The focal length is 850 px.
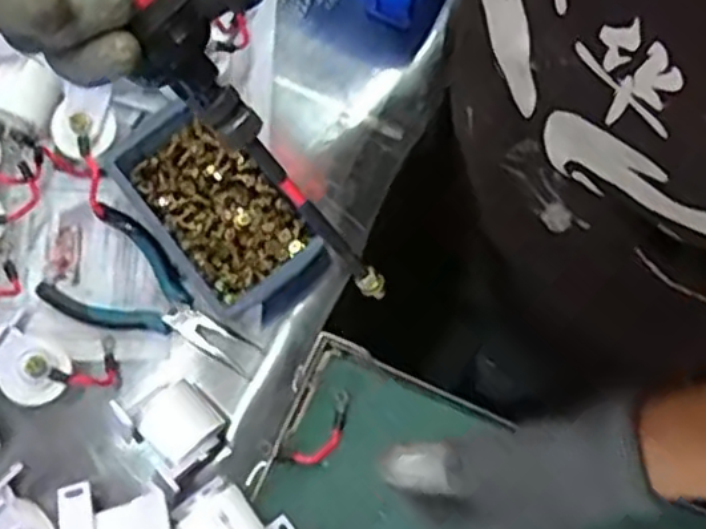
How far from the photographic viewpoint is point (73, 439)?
1.905 feet

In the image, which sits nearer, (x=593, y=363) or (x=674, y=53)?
(x=674, y=53)

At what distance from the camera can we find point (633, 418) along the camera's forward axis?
1.266 feet

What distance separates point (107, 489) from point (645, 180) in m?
0.425

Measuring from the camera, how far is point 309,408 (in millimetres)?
585

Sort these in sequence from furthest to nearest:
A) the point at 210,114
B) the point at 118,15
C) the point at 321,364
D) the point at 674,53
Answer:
the point at 321,364
the point at 210,114
the point at 118,15
the point at 674,53

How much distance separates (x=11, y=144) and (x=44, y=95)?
0.042 metres

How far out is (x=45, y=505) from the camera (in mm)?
578

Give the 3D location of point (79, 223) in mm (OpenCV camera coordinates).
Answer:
(-199, -29, 610)

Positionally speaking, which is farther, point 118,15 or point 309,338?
point 309,338

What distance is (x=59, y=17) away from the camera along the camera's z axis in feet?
0.890

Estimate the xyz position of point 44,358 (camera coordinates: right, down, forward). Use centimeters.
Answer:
(-19.7, 6.0, 53.5)

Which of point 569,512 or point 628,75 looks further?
point 569,512

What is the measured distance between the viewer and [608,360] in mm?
621

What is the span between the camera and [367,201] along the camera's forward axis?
0.628m

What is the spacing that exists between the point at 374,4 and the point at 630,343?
31.4 cm

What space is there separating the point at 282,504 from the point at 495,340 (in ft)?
2.449

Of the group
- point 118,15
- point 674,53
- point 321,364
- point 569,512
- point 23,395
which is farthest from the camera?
point 321,364

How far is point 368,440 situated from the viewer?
575 mm

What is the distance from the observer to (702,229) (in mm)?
294

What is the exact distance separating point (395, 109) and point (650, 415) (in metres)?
0.332

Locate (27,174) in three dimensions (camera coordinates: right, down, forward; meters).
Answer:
(-0.227, -0.063, 0.584)

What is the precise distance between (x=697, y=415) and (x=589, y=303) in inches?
9.72
